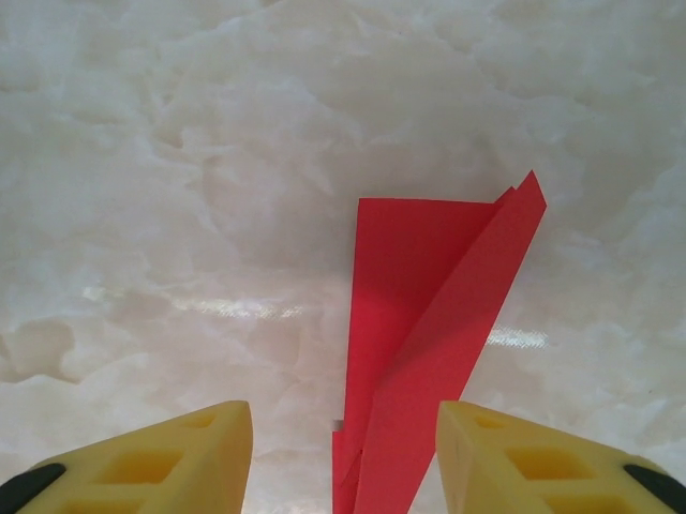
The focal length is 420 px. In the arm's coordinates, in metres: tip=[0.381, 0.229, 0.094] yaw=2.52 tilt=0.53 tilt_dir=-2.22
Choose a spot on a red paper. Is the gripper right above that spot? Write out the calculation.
Red paper: pixel (436, 262)
Going straight down, the gripper lands at: (340, 360)
Gap right in the picture: about 0.041 m
Gap up in the picture: about 0.042 m
Picture right, in the arm's axes = (cos(yaw), sin(yaw)) = (cos(2.52), sin(2.52)) = (-0.813, 0.582)
Picture up, in the arm's axes = (-sin(yaw), cos(yaw)) = (-0.582, -0.813)
Move = gap right * picture right + gap up * picture up = 0.041 * (-0.813, 0.582) + 0.042 * (-0.582, -0.813) = (-0.058, -0.010) m
New position = tip + move = (0.381, 0.229) + (-0.058, -0.010) = (0.323, 0.219) m
Length of the move = sqrt((-0.058)^2 + (-0.010)^2) = 0.059 m
Lined up (within 0.02 m)? 0.059 >= 0.02, so no
